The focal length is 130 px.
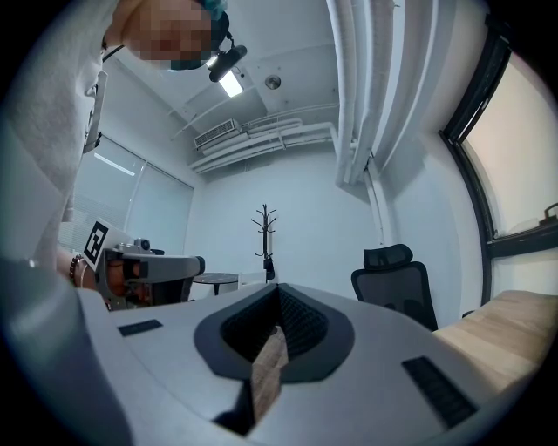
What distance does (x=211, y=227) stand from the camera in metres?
2.270

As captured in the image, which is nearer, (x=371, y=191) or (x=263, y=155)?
(x=371, y=191)

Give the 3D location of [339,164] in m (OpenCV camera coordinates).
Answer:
(0.705, -0.609, 1.371)

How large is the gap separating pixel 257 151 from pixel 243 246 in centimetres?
159.8

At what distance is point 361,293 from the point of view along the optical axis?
0.619m

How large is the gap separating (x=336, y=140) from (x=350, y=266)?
1.604 m

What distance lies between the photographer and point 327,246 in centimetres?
162.7

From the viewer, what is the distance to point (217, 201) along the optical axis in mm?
2408

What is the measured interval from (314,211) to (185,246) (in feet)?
7.864

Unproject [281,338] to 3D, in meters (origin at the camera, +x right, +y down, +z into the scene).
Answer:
(0.033, 1.480, 1.252)

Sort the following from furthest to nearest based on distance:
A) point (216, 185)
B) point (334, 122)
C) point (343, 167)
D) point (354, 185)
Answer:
point (216, 185), point (334, 122), point (354, 185), point (343, 167)

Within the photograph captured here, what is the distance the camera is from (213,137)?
186.2 cm

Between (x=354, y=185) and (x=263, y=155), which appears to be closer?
(x=354, y=185)

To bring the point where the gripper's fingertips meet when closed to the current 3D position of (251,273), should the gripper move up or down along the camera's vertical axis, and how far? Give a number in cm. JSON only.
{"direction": "down", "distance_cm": 56.1}

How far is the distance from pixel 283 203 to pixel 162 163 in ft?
7.303

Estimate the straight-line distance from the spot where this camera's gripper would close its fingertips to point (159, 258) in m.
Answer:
0.120

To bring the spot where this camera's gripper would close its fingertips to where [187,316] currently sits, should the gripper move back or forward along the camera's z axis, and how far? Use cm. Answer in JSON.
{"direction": "back", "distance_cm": 5.4}

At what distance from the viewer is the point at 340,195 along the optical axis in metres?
1.751

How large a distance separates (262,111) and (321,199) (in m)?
1.827

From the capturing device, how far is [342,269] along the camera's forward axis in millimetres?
1497

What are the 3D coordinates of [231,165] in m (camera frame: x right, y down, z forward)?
(-1.007, -1.115, 2.615)

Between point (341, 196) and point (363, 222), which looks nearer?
point (363, 222)

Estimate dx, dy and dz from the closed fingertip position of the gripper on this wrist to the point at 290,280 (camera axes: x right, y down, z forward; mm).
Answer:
(172, 806, 1538)

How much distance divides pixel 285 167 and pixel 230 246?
5.297 feet

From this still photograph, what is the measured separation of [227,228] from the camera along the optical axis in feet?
7.057

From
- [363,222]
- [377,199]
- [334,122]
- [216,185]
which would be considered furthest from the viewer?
[216,185]

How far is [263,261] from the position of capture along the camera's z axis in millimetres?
1687
